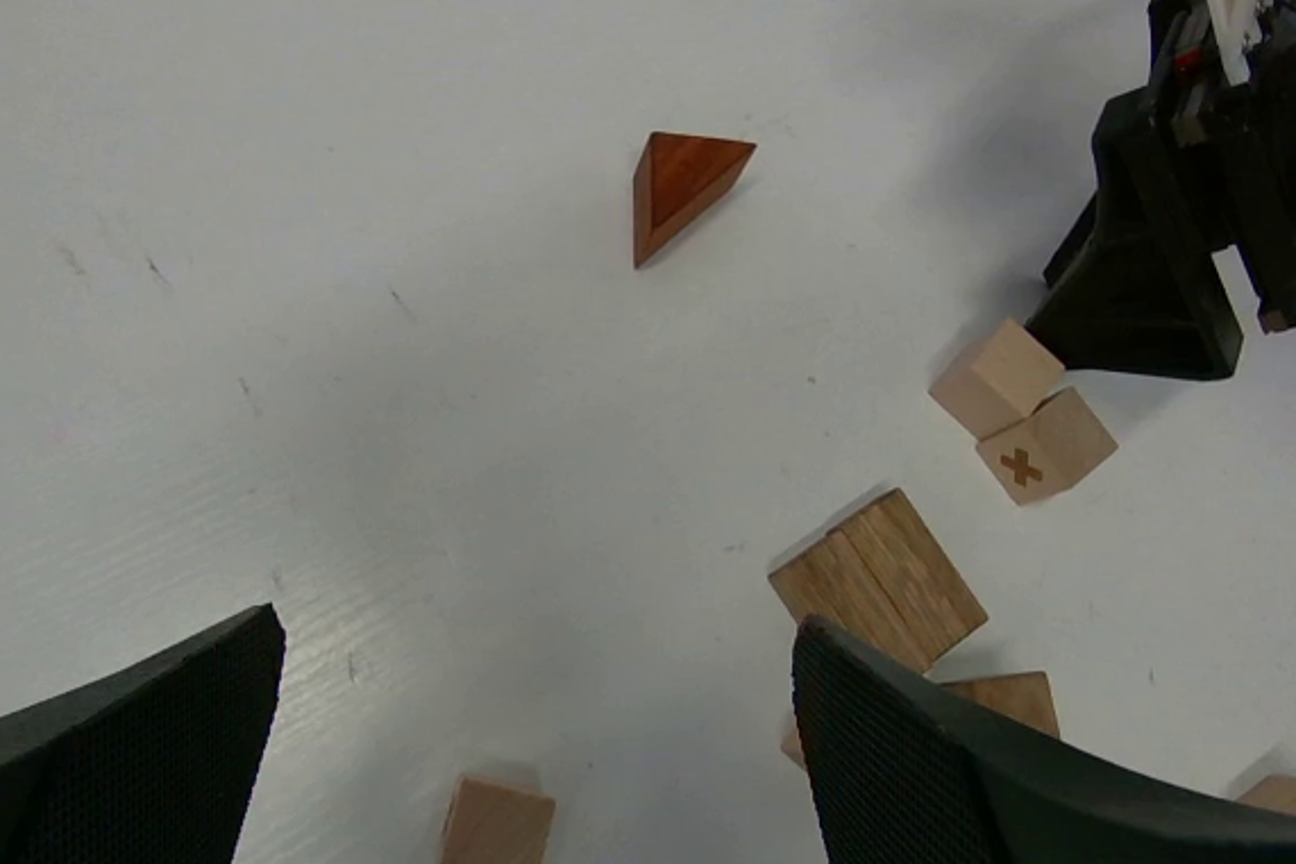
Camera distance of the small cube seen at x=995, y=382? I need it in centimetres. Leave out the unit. 33.2
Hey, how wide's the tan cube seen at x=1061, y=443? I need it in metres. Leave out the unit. 0.029
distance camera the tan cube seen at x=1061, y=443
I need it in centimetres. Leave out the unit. 33.0
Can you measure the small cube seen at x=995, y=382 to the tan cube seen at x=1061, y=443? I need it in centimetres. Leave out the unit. 3.3
